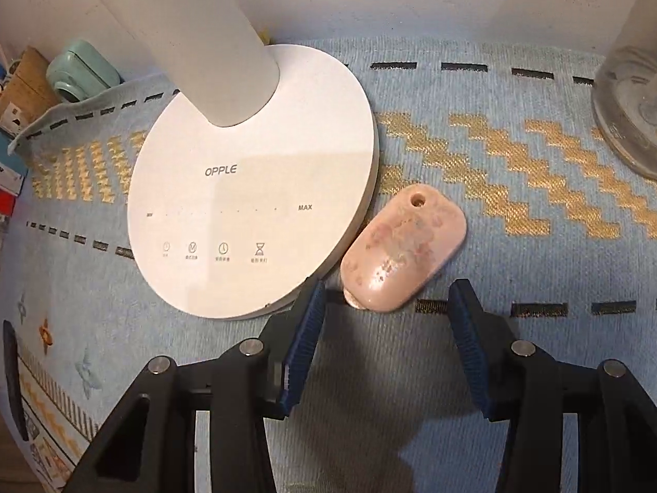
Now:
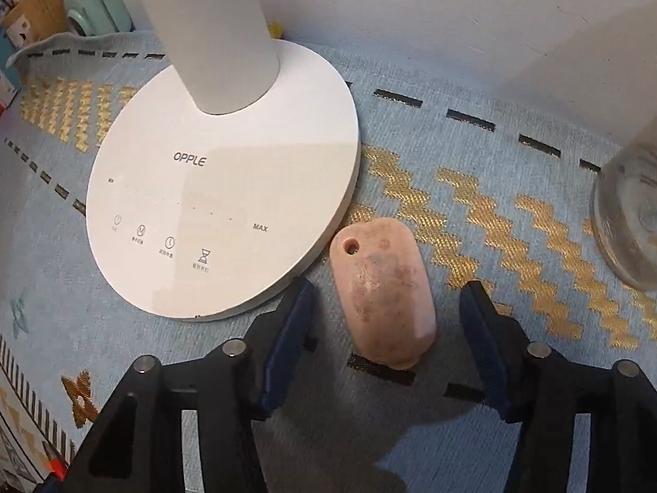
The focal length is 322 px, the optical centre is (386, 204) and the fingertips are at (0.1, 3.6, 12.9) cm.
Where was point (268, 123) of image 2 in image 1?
[283, 119]
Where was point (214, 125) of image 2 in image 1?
[235, 134]
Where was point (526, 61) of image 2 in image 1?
[498, 2]
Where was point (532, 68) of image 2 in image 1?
[505, 6]
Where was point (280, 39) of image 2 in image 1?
[272, 44]
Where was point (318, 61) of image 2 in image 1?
[313, 53]
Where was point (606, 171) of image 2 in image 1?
[598, 80]
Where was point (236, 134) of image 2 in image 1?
[257, 137]
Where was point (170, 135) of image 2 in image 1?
[195, 157]
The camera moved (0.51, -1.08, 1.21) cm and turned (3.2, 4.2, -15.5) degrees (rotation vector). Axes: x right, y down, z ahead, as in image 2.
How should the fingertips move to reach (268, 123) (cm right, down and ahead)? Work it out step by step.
In image 1: (283, 119)
Lens distortion: too large to triangulate
Depth by eye ≈ 13.9 cm
Right of the camera ≈ -5.5 cm
Down from the camera ≈ -3.8 cm
Offset = (right, down, depth) - fingertips = (-5.5, -3.8, 13.9) - (0.1, 3.6, 12.9) = (-5.6, -7.4, 1.0) cm
Is that point where the fingertips would close? no
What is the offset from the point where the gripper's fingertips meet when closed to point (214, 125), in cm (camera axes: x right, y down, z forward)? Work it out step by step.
In image 1: (235, 134)
Lens distortion: too large to triangulate
Depth by eye ≈ 13.7 cm
Right of the camera ≈ -8.3 cm
Down from the camera ≈ -3.9 cm
Offset = (right, down, depth) - fingertips = (-8.3, -3.9, 13.7) - (0.1, 3.6, 12.9) = (-8.4, -7.5, 0.8) cm
Is that point where the fingertips would close? no
